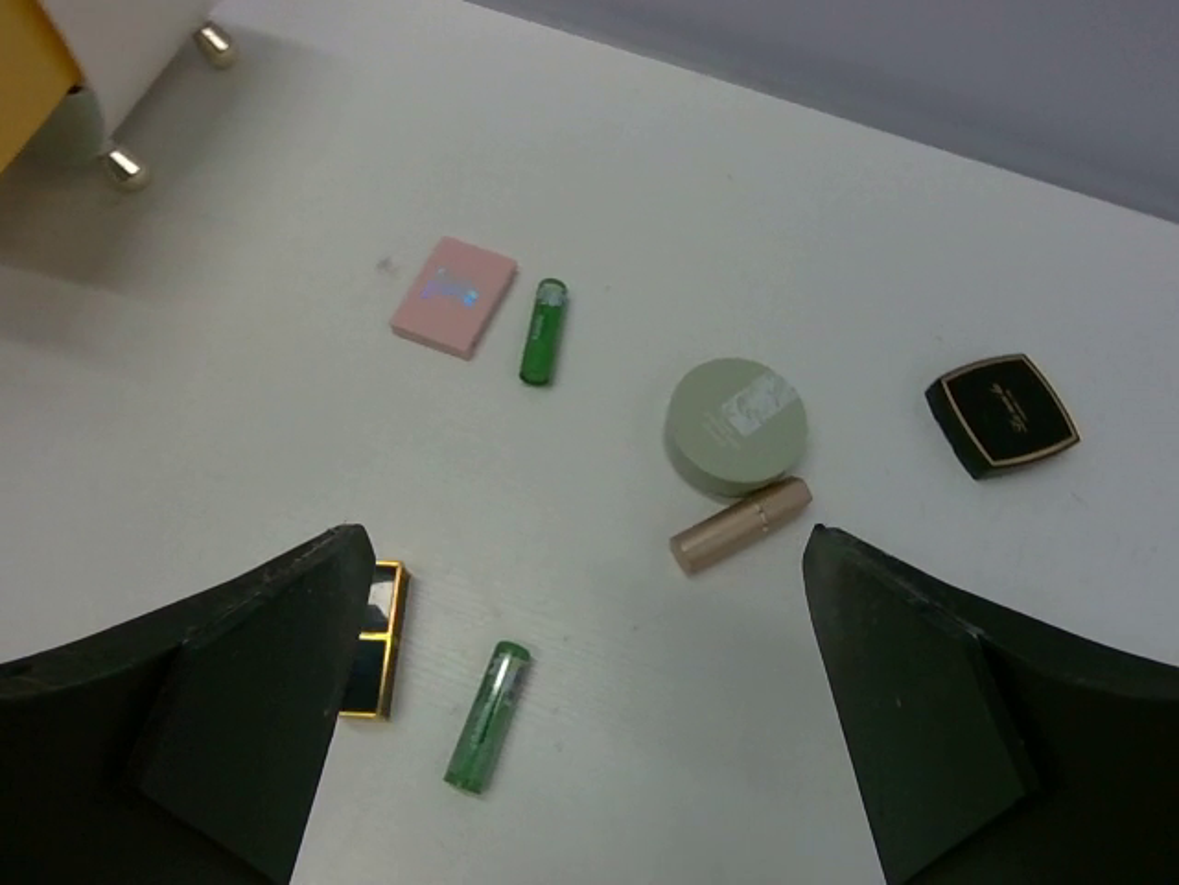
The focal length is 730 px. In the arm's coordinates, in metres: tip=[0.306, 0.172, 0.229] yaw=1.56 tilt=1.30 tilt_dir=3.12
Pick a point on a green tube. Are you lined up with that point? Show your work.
Green tube: at (481, 742)
Going straight down, the gripper lands at: (574, 685)
Gap right in the image ≈ -0.043 m
Gap up in the image ≈ -0.027 m
Image right, in the arm's axes = (cos(yaw), sin(yaw)) = (cos(1.56), sin(1.56)) = (0.011, 1.000)
Image up, in the arm's axes = (-sin(yaw), cos(yaw)) = (-1.000, 0.011)
Move = gap right · image right + gap up · image up = -0.043 · (0.011, 1.000) + (-0.027) · (-1.000, 0.011) = (0.027, -0.043) m
Goal = tip + move = (0.306, 0.172) + (0.027, -0.043) = (0.333, 0.129) m
Length of the move = √(0.027² + (-0.043)²) = 0.051 m
Lined up (within 0.02 m)? 0.051 ≥ 0.02, so no
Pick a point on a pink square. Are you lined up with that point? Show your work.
Pink square: at (455, 294)
Going straight down, the gripper lands at: (574, 685)
Gap right in the image ≈ -0.074 m
Gap up in the image ≈ 0.227 m
Image right, in the arm's axes = (cos(yaw), sin(yaw)) = (cos(1.56), sin(1.56)) = (0.011, 1.000)
Image up, in the arm's axes = (-sin(yaw), cos(yaw)) = (-1.000, 0.011)
Move = gap right · image right + gap up · image up = -0.074 · (0.011, 1.000) + 0.227 · (-1.000, 0.011) = (-0.228, -0.072) m
Goal = tip + move = (0.306, 0.172) + (-0.228, -0.072) = (0.078, 0.100) m
Length of the move = √((-0.228)² + (-0.072)²) = 0.239 m
Lined up (within 0.02 m)? 0.239 ≥ 0.02, so no
